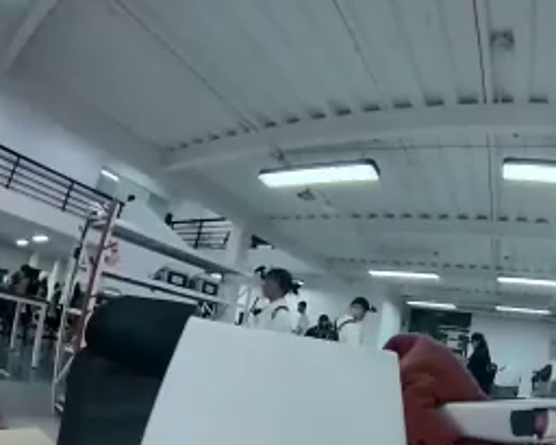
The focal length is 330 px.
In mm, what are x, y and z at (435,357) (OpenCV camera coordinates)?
(115, 100, 212)

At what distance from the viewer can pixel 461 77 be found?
189.7 centimetres

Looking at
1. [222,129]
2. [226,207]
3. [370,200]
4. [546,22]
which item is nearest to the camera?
[546,22]

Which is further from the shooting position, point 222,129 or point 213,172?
point 213,172

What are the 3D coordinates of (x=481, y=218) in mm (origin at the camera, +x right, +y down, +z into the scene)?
(2324, -154, 3394)

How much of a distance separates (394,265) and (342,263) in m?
0.857

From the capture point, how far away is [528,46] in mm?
1476

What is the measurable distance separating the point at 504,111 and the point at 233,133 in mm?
2369

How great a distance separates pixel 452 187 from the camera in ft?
9.993

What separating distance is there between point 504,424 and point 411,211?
3934 mm

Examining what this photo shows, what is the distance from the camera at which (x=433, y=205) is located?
3.512 metres

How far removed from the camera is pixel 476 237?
142.65 inches

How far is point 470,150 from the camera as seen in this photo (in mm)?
2477

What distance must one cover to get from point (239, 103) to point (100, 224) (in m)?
1.638

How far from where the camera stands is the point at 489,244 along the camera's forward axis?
3612 mm

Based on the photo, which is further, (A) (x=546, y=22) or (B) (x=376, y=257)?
(B) (x=376, y=257)

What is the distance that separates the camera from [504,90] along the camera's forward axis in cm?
181.8

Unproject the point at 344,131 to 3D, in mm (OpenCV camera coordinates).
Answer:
(484, -722, 2595)

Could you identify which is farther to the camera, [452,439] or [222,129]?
[222,129]

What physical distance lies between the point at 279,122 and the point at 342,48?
1021mm

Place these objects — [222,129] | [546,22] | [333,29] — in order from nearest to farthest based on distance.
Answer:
1. [546,22]
2. [333,29]
3. [222,129]

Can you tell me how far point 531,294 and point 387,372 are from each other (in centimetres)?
488.0

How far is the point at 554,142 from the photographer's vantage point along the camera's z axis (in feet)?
6.396
